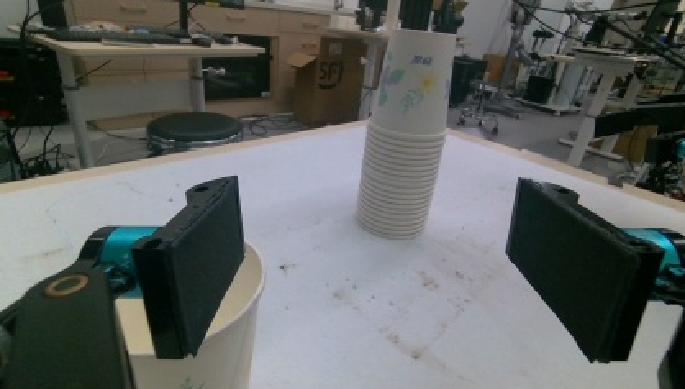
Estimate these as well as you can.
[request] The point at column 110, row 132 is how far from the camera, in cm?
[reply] 221.0 cm
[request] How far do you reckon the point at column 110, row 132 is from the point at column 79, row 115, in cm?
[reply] 79.0 cm
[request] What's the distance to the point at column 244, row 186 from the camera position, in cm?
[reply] 40.1 cm
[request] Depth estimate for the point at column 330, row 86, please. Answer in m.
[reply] 2.674 m
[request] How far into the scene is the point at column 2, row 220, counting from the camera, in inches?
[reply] 11.7 in
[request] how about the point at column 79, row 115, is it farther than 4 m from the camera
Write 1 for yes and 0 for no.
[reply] 0
